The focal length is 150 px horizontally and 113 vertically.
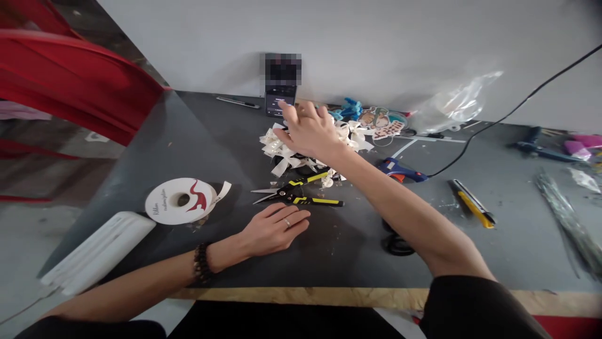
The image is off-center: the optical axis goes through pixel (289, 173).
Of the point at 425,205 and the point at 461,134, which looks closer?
the point at 425,205

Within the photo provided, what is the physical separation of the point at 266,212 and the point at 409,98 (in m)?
0.513

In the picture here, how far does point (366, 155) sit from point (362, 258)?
31.5cm

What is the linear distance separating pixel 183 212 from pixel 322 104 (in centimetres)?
50.8

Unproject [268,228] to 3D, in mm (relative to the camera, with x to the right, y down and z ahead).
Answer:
(-33, 114, 232)

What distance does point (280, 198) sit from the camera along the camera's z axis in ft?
1.050

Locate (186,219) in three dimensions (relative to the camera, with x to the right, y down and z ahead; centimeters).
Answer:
(-19.2, 11.5, 27.7)

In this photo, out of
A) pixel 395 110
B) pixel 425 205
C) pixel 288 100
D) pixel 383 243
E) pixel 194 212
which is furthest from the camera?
pixel 395 110

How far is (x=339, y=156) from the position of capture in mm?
240

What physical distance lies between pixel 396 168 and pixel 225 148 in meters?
0.432

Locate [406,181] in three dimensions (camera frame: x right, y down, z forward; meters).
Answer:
(0.291, 0.027, 0.372)

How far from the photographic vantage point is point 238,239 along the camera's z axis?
258 mm

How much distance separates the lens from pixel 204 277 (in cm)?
23.0

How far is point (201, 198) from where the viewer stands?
0.952ft

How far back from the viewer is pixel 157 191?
289 millimetres

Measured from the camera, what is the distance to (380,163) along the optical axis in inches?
15.17

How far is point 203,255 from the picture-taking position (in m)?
0.242

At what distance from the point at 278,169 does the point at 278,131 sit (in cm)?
11.2

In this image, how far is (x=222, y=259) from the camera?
9.48 inches

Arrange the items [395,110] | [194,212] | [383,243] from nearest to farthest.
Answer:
[194,212] < [383,243] < [395,110]

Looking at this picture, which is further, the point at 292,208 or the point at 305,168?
the point at 305,168

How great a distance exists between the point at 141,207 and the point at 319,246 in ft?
1.196

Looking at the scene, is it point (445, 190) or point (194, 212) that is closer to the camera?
point (194, 212)
